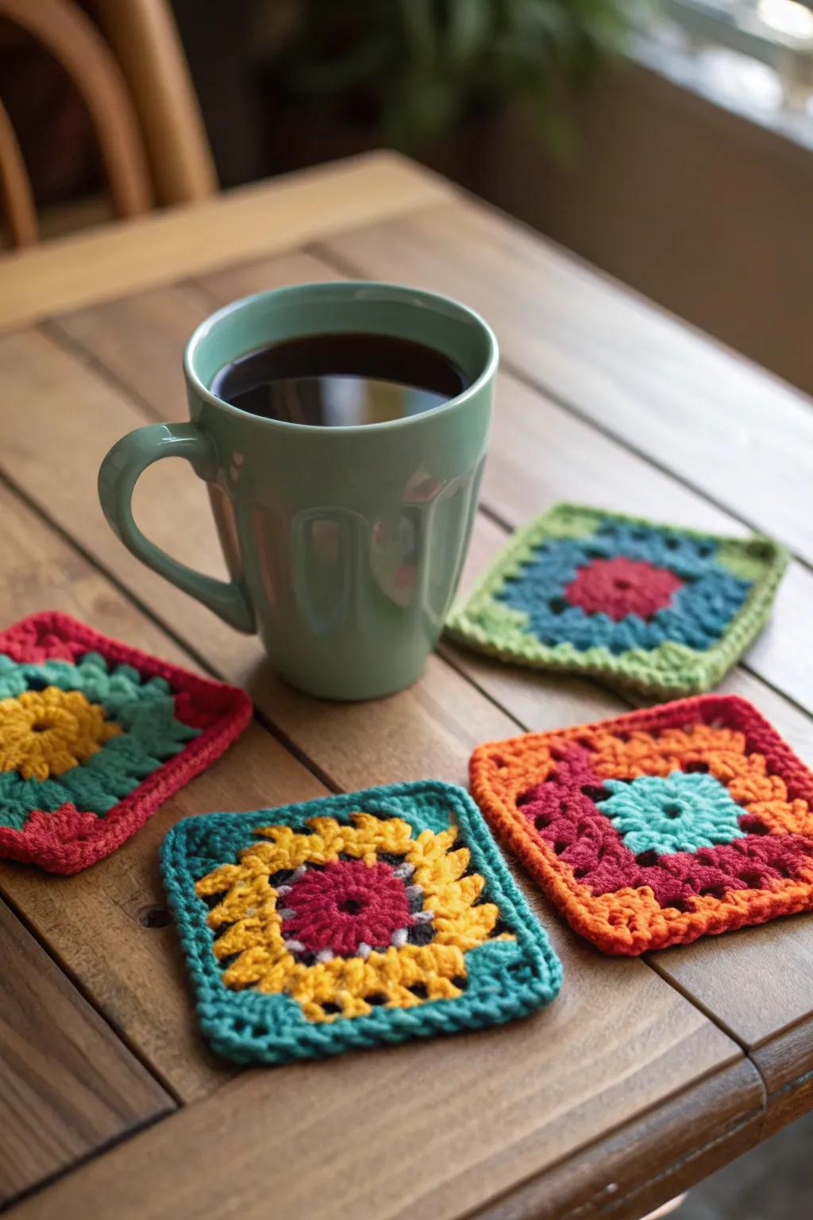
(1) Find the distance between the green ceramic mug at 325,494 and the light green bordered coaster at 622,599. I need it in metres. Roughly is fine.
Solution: 0.13 m
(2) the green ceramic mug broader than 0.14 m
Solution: no
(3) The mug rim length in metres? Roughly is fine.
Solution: 0.09 m
